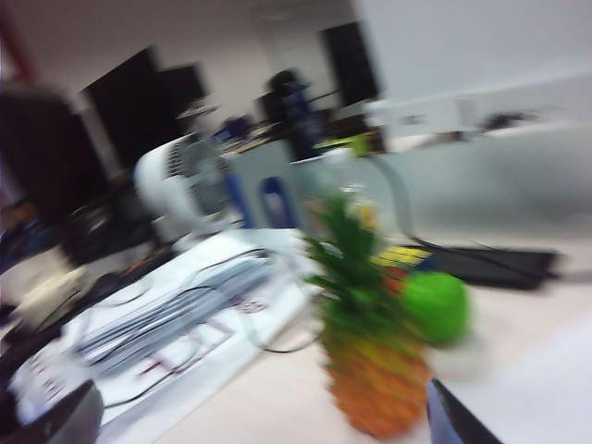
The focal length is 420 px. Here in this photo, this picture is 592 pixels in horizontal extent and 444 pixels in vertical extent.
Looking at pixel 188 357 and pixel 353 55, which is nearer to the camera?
pixel 188 357

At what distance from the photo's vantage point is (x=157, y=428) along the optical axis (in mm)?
490

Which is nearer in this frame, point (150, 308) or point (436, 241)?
point (150, 308)

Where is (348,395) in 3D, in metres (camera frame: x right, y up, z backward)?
(0.042, -0.157, -0.379)

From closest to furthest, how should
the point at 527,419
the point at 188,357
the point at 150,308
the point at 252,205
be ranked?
the point at 527,419 → the point at 188,357 → the point at 150,308 → the point at 252,205

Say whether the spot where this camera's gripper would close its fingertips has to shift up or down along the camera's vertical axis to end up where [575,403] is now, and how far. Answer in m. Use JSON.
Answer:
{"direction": "down", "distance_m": 0.119}

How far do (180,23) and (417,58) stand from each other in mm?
4017

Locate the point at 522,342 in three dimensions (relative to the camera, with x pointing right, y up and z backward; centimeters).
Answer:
(23.3, -12.9, -44.7)

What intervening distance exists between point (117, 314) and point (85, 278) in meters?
0.304

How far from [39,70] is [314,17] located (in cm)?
289.8

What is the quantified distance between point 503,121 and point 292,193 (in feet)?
1.411

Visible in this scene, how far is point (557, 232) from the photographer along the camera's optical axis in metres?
0.626

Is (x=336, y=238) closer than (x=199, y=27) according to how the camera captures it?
Yes

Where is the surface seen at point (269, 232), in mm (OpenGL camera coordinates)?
(-60, -23, -796)

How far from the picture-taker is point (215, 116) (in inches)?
174.96

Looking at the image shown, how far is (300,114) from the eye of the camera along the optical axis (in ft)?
3.373

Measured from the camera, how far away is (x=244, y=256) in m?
0.719

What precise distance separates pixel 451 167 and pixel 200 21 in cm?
430.7

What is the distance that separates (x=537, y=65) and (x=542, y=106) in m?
0.067

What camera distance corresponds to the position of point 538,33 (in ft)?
2.176

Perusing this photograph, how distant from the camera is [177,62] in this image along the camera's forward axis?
4.222 meters

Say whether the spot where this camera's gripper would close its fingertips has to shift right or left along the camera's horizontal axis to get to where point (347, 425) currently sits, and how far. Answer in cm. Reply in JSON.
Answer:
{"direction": "right", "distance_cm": 5.4}

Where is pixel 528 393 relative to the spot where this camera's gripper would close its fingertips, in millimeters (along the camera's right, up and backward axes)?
(216, -120, -289)

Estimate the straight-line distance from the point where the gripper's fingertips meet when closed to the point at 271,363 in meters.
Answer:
0.477

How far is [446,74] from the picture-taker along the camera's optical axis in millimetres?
820

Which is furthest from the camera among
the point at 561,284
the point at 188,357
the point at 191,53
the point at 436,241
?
the point at 191,53

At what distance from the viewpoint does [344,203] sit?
371 mm
